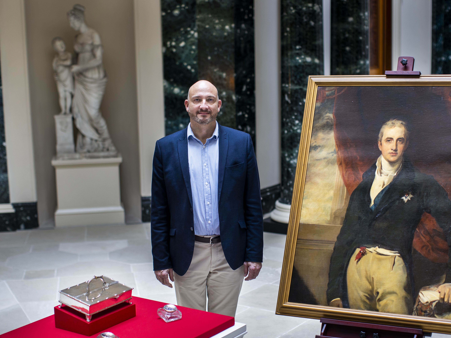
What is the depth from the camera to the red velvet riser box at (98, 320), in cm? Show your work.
Edges: (54, 319), (135, 315)
Actual size across the line of sight ≈ 31.8 cm
Size in the image = √((135 − 54)² + (319 − 315)²) = 81 px
Focal length ≈ 590 px
Distance = focal length × actual size / size in the image = 590 × 31.8 / 81 = 231.6 cm
